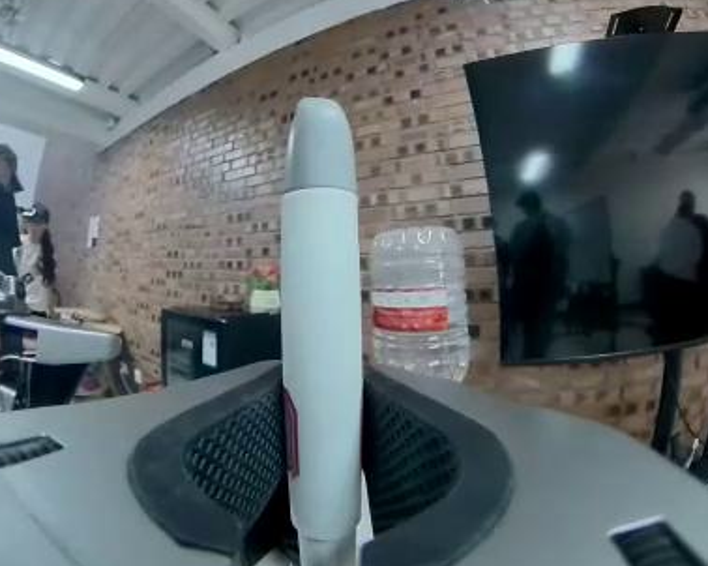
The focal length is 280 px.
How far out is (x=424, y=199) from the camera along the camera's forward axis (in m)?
1.037

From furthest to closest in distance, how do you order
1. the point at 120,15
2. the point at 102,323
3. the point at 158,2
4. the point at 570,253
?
the point at 102,323, the point at 120,15, the point at 158,2, the point at 570,253

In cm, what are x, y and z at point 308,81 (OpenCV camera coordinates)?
(-22.9, -103.2, 121.3)

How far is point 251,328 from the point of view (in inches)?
38.41

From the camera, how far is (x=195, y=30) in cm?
125.8

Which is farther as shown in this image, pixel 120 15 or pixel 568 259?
pixel 120 15

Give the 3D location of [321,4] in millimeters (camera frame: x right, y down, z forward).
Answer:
(-167, -1626, 1166)

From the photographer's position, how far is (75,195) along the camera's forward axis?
256.5cm

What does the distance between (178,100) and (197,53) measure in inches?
17.98

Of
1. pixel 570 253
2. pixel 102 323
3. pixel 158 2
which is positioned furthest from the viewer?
pixel 102 323

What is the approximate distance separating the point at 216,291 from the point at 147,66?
220.5 centimetres

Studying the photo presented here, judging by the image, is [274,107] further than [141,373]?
No

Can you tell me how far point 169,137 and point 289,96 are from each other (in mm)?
1147

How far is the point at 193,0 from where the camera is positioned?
1085mm

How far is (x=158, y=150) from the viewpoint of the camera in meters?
1.744

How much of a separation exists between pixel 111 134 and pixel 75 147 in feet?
3.090

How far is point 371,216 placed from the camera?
44.08 inches

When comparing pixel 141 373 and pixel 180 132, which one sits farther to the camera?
pixel 141 373

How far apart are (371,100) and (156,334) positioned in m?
1.964

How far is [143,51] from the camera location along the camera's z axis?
1471 millimetres

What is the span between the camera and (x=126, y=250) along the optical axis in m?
1.901

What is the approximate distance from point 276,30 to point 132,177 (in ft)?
5.684

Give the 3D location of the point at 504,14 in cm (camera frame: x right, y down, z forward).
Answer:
(71.4, -112.8, 82.8)
